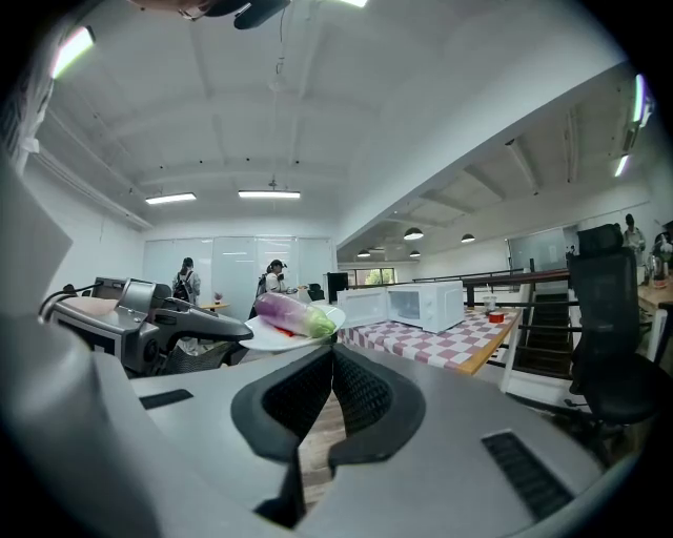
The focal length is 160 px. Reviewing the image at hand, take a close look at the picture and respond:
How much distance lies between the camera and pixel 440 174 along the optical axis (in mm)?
1437

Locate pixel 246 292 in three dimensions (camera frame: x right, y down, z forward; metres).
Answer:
(-2.149, 0.634, 3.585)

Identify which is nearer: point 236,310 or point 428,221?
point 236,310

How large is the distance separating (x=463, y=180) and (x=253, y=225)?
18.061ft

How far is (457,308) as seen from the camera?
744 mm

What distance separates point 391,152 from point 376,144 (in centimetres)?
50.7

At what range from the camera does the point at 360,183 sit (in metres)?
3.050

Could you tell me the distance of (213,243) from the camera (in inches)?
135.97

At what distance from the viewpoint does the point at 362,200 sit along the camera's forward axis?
3.056 meters

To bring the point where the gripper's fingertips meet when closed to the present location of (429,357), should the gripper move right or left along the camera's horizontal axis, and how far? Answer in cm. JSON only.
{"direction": "right", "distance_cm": 35.3}

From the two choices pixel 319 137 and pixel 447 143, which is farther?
pixel 319 137

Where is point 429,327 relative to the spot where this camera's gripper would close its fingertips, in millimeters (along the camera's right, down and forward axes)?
(498, 260, 615)

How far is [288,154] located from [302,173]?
0.536 meters

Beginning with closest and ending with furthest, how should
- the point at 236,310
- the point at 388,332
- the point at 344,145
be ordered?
the point at 388,332
the point at 344,145
the point at 236,310

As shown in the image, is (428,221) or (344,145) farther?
(428,221)

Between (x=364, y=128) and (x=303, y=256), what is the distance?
322.1 centimetres

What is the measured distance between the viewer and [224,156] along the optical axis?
8.376 ft

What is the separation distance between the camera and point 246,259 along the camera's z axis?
3678mm

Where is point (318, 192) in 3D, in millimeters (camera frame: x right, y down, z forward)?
(-443, -2016, 4083)

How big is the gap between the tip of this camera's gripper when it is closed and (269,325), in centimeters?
14.0

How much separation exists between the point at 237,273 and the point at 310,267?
1.883 m

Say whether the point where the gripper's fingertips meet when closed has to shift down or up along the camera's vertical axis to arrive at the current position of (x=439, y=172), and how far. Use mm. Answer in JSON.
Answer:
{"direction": "up", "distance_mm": 1084}

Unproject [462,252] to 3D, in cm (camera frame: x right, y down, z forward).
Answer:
(438.2, -48.4, 459.3)

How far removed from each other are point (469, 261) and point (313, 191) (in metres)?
5.372

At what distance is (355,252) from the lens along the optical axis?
230.08 inches

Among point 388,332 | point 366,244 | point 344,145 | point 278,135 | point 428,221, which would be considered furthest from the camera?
point 366,244

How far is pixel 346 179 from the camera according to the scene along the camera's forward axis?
3557 millimetres
